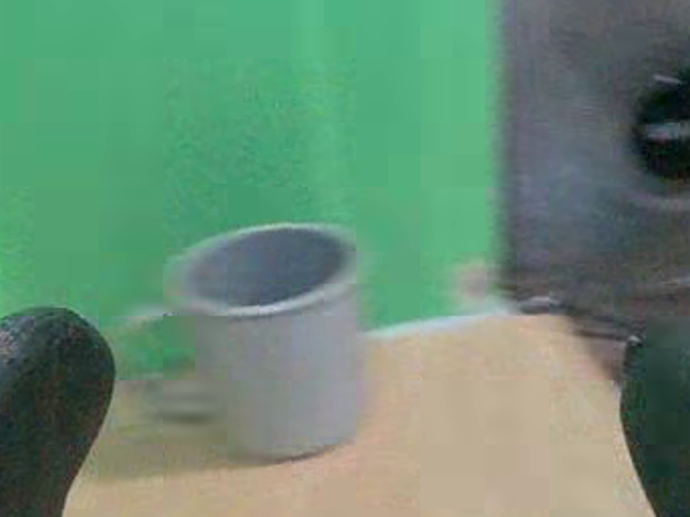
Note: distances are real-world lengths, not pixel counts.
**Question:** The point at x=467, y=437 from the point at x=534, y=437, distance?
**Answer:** It's about 2.8 cm.

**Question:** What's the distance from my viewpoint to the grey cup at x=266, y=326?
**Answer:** The depth is 33.4 cm.

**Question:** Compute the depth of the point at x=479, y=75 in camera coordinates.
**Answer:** I'd estimate 41.3 cm.

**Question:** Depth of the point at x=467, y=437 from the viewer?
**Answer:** About 36.4 cm from the camera.

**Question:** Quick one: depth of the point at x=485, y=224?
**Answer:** Depth: 45.0 cm.

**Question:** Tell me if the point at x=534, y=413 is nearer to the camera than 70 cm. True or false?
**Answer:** True

